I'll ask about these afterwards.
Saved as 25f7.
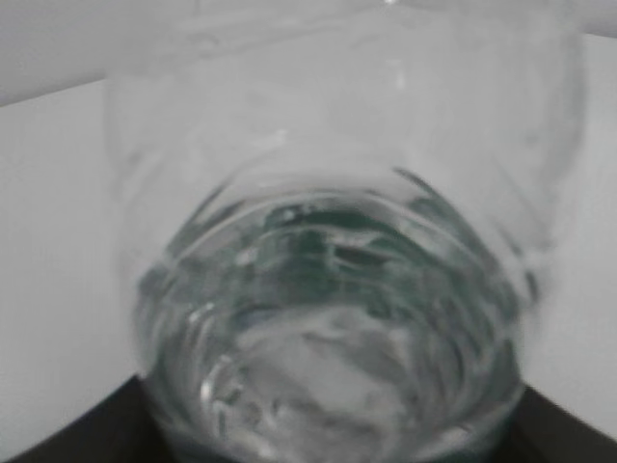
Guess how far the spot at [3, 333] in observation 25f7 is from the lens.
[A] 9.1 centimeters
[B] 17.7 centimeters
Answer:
B
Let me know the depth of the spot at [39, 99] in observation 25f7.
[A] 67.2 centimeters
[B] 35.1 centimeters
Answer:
B
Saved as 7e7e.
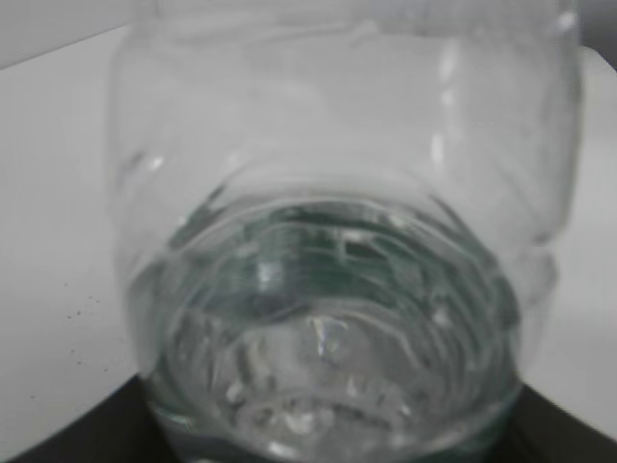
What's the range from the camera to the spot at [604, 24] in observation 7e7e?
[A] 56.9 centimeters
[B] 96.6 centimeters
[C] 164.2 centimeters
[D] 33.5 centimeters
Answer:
A
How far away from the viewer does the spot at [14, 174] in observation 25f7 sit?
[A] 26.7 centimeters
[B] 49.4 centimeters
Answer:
A
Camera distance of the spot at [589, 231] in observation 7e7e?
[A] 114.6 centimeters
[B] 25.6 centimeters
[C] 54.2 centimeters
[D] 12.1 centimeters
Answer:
B
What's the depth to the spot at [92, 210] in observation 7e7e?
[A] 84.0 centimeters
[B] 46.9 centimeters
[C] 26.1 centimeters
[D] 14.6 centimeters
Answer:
C
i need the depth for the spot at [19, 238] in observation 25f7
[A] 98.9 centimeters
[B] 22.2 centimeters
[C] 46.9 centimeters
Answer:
B
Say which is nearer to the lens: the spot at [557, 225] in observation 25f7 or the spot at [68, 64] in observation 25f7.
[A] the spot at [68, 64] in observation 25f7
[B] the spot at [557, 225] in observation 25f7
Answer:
B
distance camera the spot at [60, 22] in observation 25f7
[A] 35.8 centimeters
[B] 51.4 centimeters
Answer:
A
